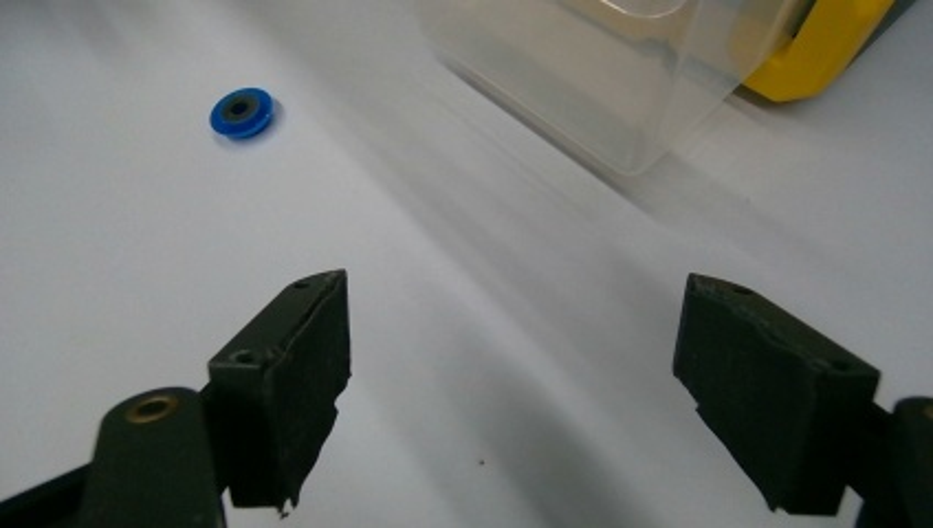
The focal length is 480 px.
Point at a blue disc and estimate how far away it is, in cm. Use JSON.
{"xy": [240, 115], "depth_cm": 21.6}
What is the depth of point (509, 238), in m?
0.178
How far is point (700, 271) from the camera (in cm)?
16.4
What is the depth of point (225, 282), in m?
0.183
